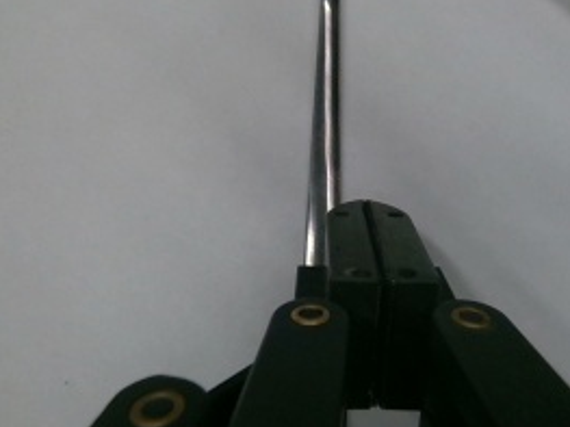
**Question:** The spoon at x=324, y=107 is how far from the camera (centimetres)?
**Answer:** ~12.4 cm

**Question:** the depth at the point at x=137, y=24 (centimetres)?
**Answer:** ~13.3 cm

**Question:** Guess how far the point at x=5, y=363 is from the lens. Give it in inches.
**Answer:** ~4.2 in

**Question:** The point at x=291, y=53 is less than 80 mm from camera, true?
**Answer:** No

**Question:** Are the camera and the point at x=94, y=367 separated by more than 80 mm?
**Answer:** Yes

